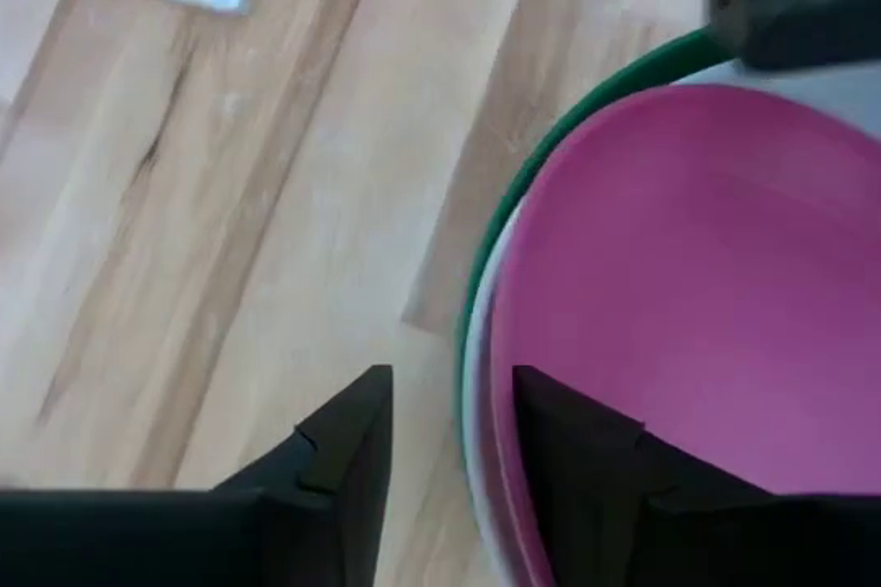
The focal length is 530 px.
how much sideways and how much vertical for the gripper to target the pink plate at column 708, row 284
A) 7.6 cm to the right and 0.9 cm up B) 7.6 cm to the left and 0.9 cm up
A)
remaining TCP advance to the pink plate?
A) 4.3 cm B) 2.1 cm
A)
